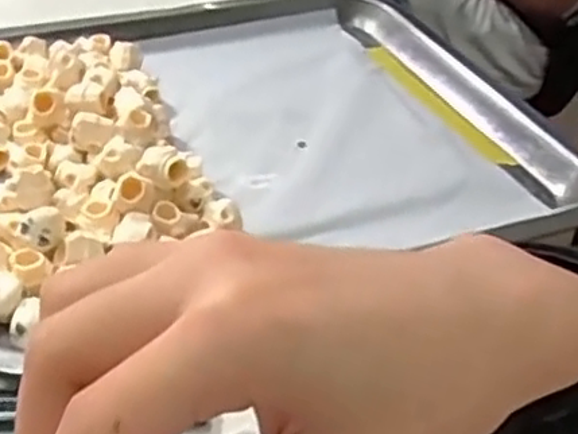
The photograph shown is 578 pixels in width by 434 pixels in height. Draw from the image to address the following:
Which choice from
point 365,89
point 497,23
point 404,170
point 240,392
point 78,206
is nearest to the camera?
point 240,392

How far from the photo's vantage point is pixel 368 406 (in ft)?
0.55

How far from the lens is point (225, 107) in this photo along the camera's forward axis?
0.48m

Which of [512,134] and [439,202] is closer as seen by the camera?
[439,202]

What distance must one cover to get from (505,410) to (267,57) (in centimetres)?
38.0

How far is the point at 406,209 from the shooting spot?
0.44m

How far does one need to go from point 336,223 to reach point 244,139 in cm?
7.9

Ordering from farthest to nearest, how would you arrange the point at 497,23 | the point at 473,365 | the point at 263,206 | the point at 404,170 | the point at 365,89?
the point at 497,23, the point at 365,89, the point at 404,170, the point at 263,206, the point at 473,365

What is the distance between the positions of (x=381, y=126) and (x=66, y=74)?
0.608 feet

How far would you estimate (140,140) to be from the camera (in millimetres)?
403

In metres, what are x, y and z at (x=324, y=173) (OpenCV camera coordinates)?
(0.019, -0.024, 0.452)

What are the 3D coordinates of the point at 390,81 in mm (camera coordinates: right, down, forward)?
(64, -87, 533)

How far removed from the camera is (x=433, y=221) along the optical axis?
44.2cm

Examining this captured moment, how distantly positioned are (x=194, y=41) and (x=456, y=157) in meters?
0.18

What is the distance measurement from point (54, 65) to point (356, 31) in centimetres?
23.4

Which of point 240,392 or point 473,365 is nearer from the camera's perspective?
point 240,392

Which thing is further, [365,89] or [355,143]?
[365,89]

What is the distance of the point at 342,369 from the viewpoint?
164 millimetres

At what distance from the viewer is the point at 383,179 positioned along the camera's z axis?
453 millimetres

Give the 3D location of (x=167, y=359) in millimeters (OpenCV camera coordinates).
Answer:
(-24, 28, 159)

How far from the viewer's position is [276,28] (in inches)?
22.20

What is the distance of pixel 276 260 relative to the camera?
0.18m

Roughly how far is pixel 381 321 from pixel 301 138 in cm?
30.4
